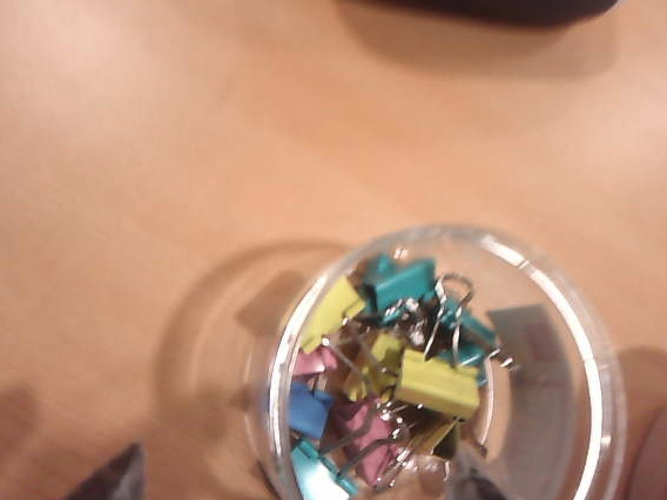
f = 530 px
Determine whether the clips is within 20cm of the end-effector fingertips. Reply YES or NO.
YES.
